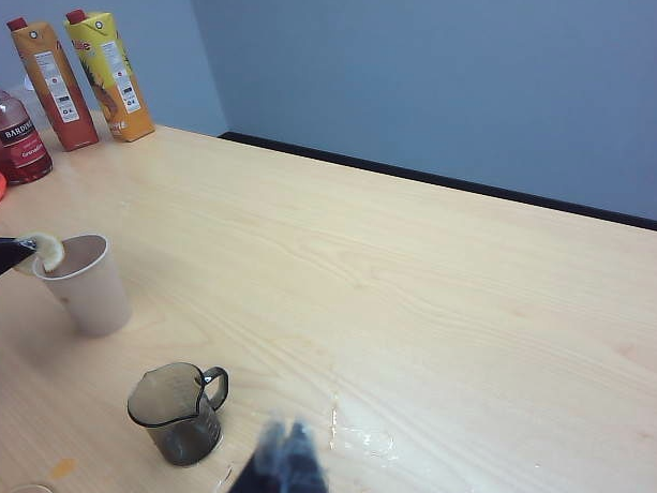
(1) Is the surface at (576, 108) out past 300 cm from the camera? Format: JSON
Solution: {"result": false}
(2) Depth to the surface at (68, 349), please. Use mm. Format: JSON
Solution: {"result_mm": 524}
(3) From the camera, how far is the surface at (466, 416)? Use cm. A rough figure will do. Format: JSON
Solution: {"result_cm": 39}
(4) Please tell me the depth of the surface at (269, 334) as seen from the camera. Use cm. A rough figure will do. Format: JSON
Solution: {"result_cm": 50}
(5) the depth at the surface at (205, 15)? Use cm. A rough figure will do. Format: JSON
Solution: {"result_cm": 237}
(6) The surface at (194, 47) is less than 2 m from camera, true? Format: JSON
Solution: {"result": false}
